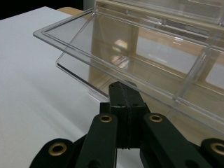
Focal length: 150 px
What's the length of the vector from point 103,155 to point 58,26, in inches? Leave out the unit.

6.5

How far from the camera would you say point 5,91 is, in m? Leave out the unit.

0.245

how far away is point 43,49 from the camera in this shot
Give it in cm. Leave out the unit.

34.2

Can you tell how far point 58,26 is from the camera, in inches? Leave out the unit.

6.9

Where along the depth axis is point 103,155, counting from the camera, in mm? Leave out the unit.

51

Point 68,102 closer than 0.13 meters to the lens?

no

